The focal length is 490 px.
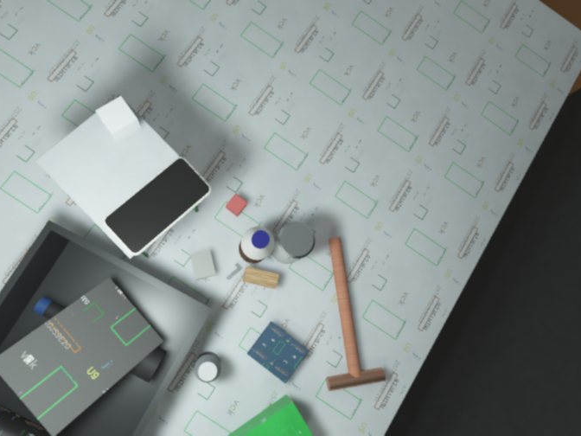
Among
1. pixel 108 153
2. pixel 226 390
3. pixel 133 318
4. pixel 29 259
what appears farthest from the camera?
pixel 226 390

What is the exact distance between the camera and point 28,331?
87.6 cm

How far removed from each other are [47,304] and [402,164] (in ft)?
2.40

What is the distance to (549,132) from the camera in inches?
53.21

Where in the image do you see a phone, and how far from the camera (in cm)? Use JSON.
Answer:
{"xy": [157, 206], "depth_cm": 72.9}

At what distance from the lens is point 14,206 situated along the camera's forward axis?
91.1 cm

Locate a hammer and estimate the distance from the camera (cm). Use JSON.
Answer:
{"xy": [347, 330], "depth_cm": 94.5}

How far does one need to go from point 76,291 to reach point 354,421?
57.3 centimetres

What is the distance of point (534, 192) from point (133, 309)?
0.97 m

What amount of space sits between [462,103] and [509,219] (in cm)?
34.6

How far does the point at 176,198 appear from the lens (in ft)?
2.41

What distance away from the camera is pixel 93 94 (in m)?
0.97

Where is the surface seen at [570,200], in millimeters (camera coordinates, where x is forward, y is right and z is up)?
(1042, 592, 38)

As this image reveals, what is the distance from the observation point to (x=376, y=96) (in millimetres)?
1066

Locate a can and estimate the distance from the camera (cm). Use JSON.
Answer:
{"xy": [293, 242], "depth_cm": 85.8}

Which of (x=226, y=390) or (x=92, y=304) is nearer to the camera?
(x=92, y=304)

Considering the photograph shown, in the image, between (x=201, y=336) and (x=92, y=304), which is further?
(x=201, y=336)

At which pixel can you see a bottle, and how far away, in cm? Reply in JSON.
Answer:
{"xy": [207, 367], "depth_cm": 81.5}

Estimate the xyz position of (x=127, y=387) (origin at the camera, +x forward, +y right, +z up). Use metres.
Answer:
(0.886, -0.291, -0.302)

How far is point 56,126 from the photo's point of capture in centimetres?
94.8

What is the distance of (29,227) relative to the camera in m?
0.91
